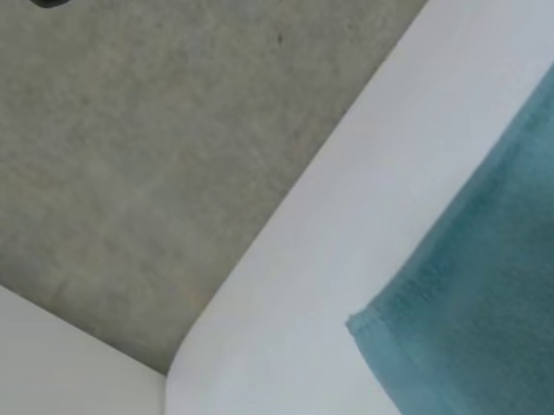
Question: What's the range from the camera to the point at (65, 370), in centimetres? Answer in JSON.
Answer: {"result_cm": 58.6}

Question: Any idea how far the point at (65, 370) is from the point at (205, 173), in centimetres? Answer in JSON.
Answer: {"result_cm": 22.3}

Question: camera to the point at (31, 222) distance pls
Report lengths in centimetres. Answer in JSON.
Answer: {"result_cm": 63.9}

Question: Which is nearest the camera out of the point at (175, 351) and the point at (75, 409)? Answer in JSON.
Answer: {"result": "point at (75, 409)"}

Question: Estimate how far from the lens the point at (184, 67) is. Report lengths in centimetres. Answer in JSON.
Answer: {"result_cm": 61.3}

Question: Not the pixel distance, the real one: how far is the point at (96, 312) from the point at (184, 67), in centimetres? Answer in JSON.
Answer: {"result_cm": 27.1}

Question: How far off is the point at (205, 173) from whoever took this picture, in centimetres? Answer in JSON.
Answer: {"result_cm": 64.7}

